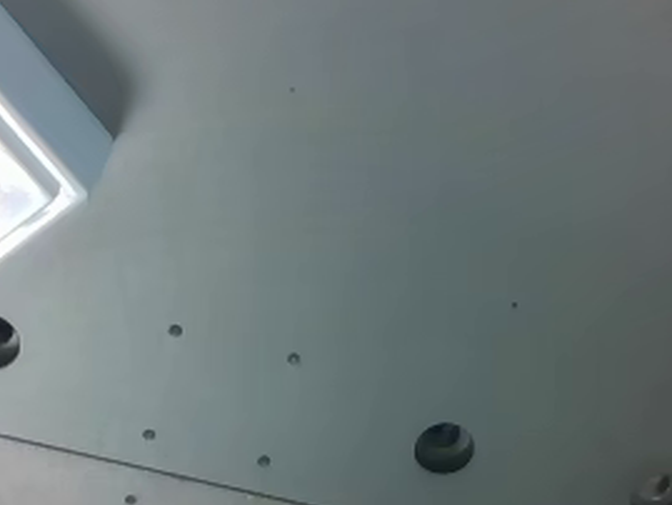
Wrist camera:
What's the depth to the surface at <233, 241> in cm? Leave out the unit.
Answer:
43.6
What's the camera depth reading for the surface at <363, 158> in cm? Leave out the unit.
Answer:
42.7
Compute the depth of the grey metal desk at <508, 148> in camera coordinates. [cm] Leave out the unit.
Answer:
42.7
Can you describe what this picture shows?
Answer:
A smooth grey surface with several small holes and larger round ones, a thin dark seam at the lower left, and part of a pale blue-grey object with a bright white, glowing face at the left edge.
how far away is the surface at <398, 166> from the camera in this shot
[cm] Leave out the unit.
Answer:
42.8
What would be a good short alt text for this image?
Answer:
Grey surface dotted with round holes
